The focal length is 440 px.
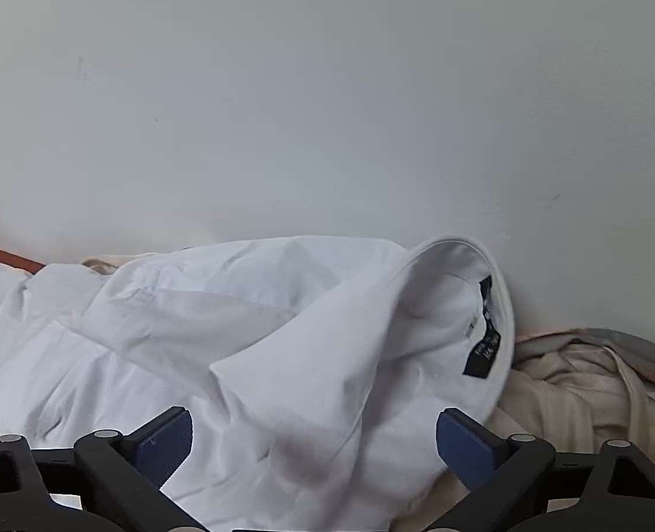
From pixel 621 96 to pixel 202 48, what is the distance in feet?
0.844

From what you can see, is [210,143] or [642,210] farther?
[210,143]

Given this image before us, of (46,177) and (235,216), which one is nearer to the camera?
(235,216)

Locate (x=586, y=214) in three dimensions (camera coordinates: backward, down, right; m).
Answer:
(-0.225, -0.033, 0.152)

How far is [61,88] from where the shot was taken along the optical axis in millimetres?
316

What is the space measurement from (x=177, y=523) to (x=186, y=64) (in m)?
0.290

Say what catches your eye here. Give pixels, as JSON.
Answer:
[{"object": "white shirt", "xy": [182, 344]}]

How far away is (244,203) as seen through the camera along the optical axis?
314 millimetres

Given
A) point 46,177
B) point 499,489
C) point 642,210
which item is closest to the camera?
point 499,489

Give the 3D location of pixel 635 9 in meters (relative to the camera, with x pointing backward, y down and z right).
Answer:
(-0.154, -0.136, 0.156)

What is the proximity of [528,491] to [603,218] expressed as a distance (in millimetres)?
212

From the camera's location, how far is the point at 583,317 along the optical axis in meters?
0.248

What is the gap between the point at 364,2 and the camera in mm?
215

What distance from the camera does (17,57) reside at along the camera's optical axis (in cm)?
31.1

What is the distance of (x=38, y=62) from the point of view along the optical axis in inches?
12.11

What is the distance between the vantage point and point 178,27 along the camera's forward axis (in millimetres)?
258

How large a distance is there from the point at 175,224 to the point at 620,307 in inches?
13.38

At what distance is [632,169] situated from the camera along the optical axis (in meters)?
0.201
